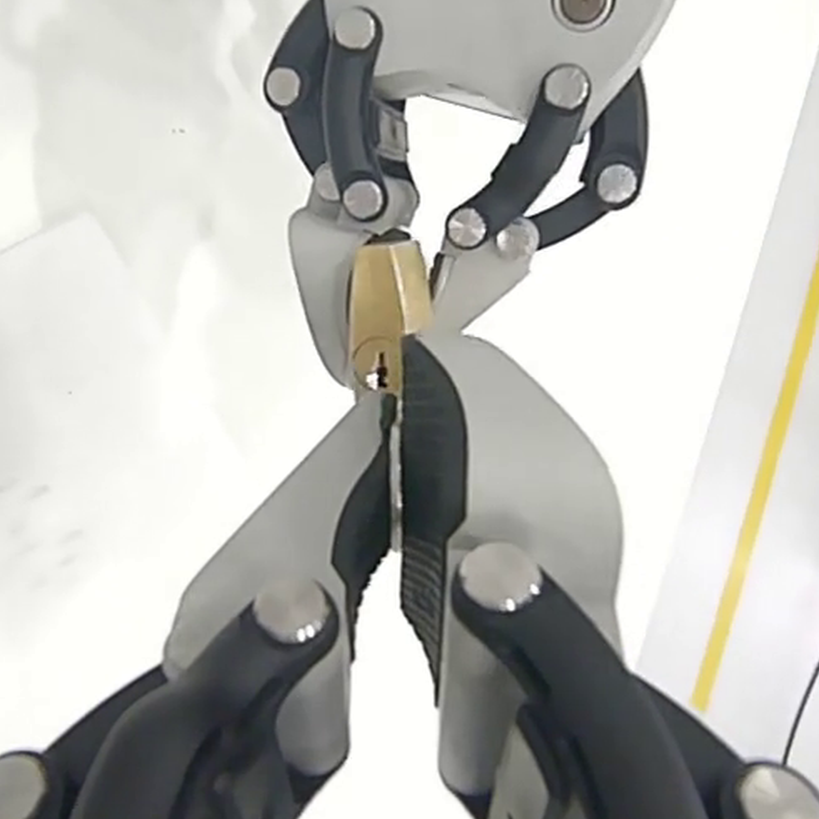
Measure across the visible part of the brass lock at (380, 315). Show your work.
Actual size ≈ 2.0 cm
Opposite edges: (347, 315), (431, 315)
Size in the image = 431 − 347 = 84 px
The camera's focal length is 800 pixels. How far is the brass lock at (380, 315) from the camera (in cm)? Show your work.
Depth = focal length × actual size ÷ size in the image = 800 × 2.0 ÷ 84 = 19.0 cm
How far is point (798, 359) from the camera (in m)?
2.114
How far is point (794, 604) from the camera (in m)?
2.287
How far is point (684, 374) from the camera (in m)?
0.522
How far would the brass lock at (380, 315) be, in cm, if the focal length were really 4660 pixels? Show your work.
Depth = focal length × actual size ÷ size in the image = 4660 × 2.0 ÷ 84 = 111.0 cm
